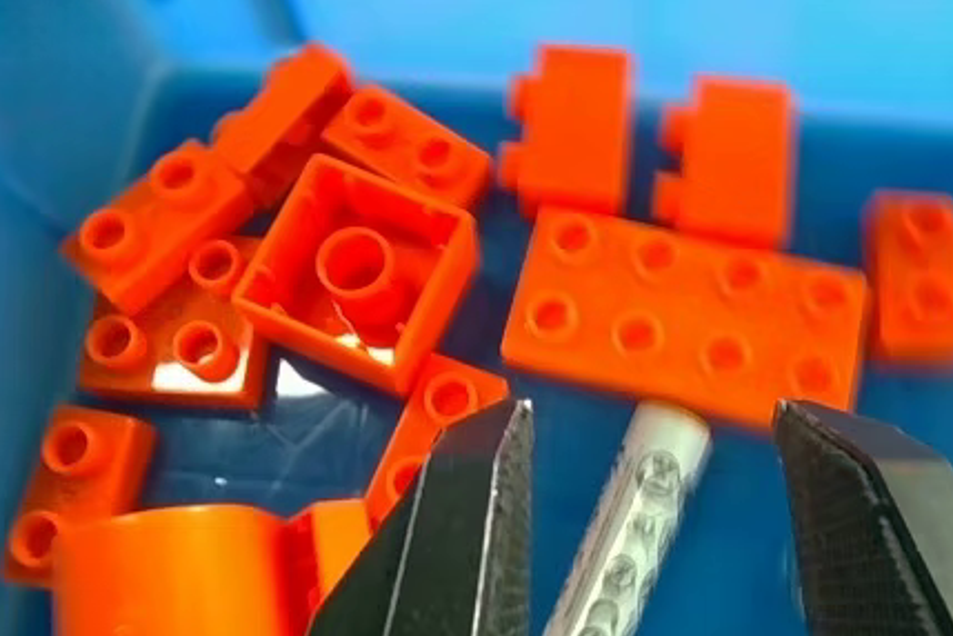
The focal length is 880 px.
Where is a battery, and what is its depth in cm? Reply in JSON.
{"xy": [658, 465], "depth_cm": 15.1}
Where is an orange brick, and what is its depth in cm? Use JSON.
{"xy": [634, 310], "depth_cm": 15.5}
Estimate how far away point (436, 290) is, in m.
0.15
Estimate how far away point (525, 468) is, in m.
0.10
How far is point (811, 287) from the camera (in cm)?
15.6
